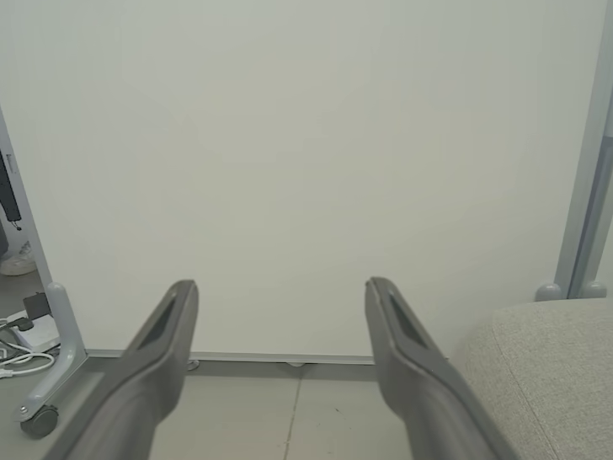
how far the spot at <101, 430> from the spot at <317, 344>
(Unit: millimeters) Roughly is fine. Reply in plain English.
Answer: It's about 765 mm.
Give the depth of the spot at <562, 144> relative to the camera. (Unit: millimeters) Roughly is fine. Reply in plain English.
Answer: Looks like 636 mm.
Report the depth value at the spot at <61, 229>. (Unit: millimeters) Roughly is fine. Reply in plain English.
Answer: Around 729 mm.
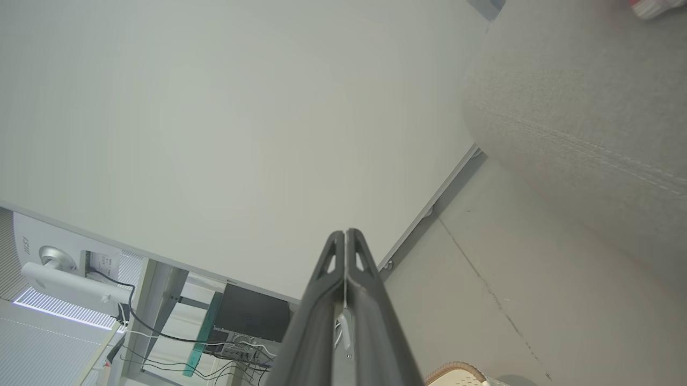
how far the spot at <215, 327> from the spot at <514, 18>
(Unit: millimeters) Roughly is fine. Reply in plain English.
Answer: It's about 1518 mm.
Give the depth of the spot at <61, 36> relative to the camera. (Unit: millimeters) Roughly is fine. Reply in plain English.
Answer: Looks like 465 mm.
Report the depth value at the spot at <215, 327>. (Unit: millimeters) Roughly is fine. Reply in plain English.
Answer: Around 1254 mm.
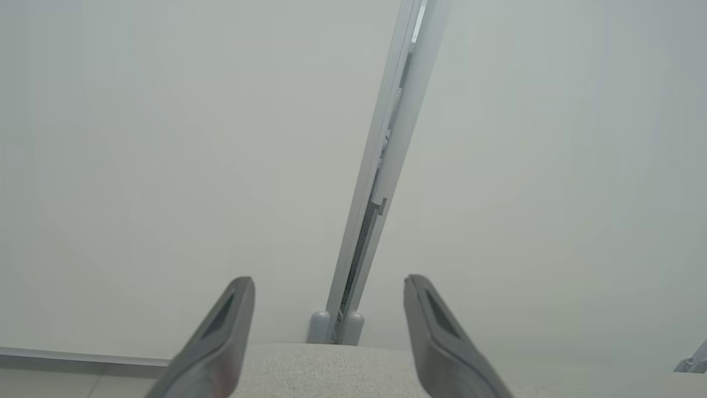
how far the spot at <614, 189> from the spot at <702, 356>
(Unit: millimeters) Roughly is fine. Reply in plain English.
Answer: It's about 515 mm.
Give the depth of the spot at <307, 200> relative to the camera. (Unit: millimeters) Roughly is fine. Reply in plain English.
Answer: Looks like 639 mm.
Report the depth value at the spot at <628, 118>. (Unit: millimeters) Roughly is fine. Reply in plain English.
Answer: Around 631 mm.
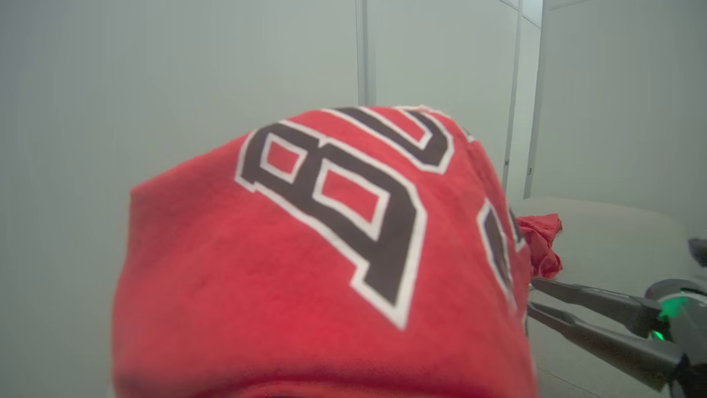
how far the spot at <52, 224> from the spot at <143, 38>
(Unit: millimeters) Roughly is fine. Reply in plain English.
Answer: It's about 337 mm.
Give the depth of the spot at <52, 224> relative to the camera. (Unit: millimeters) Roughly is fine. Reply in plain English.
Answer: Looks like 409 mm.
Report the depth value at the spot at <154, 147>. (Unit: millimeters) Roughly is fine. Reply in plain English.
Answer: Around 480 mm.
